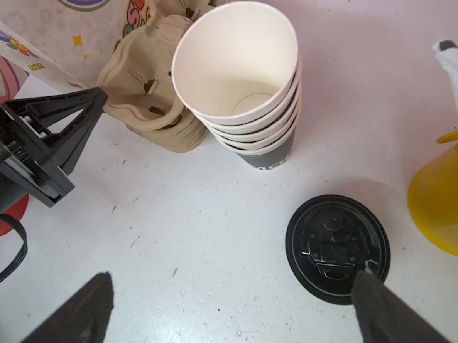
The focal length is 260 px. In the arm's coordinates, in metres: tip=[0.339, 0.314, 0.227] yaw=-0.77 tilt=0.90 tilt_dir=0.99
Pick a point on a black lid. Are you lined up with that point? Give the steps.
Black lid: pixel (335, 235)
Where the gripper would land if it went straight down: (279, 271)
Gap right in the image ≈ 0.061 m
Gap up in the image ≈ 0.032 m
Image right, in the arm's axes = (cos(yaw), sin(yaw)) = (cos(-0.77), sin(-0.77)) = (0.718, -0.696)
Image up, in the arm's axes = (-sin(yaw), cos(yaw)) = (0.696, 0.718)
Move = gap right * image right + gap up * image up = 0.061 * (0.718, -0.696) + 0.032 * (0.696, 0.718) = (0.066, -0.019) m
Goal = tip + move = (0.339, 0.314) + (0.066, -0.019) = (0.405, 0.295) m
Length of the move = sqrt(0.066^2 + (-0.019)^2) = 0.069 m
Lined up (within 0.02 m)? 0.069 >= 0.02, so no
